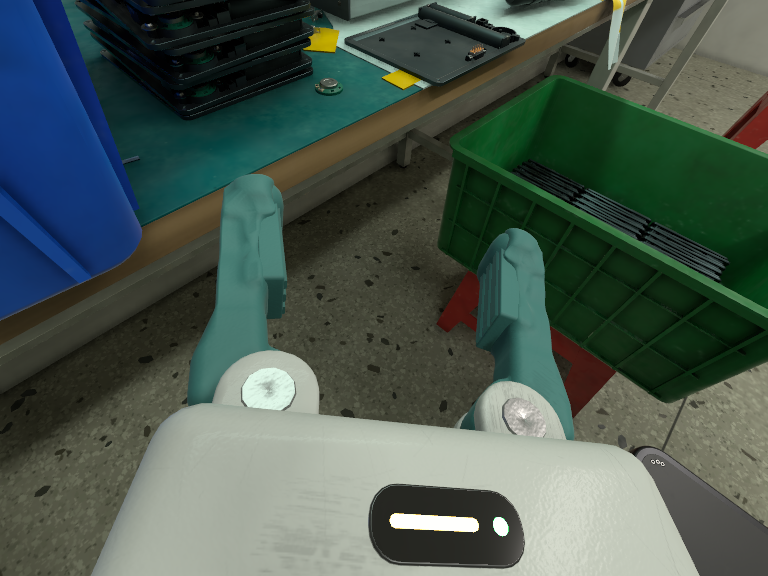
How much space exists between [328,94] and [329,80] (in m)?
0.015

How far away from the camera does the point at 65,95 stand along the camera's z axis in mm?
123

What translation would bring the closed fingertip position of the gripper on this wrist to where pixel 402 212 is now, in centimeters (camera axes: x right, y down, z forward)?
(6.6, -25.6, 119.7)

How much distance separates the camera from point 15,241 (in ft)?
0.451

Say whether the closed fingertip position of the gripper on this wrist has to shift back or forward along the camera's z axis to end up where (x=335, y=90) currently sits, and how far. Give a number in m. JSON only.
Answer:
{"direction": "forward", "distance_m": 0.169}

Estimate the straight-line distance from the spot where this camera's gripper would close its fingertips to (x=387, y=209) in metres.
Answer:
1.232

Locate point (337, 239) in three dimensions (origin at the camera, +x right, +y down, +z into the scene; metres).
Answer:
(-0.157, -0.164, 1.223)

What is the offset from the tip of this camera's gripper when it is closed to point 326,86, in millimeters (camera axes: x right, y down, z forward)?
(-47, -141, 167)

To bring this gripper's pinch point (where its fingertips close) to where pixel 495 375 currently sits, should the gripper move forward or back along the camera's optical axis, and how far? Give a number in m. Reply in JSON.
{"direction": "back", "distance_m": 0.027}

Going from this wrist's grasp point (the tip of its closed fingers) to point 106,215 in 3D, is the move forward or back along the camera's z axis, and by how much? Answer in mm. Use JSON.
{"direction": "forward", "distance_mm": 34}

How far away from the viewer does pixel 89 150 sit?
138mm

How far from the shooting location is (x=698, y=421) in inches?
35.85

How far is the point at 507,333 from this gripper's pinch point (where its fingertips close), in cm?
5.1

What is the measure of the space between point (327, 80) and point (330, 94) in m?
0.015

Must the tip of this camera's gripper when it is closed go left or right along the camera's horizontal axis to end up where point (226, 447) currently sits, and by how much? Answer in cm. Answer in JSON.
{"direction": "left", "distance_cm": 2.0}

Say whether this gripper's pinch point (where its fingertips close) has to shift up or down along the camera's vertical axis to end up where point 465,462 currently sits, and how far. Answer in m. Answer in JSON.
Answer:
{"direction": "down", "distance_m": 0.043}

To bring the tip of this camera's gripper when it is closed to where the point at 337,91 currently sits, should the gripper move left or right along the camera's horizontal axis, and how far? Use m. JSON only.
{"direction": "left", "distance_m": 0.039}

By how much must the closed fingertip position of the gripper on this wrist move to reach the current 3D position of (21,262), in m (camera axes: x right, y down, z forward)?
(-0.146, 0.009, 0.023)

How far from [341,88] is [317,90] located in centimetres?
2.0

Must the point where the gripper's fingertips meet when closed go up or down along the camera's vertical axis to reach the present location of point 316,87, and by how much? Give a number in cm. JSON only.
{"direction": "up", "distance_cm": 14.2}
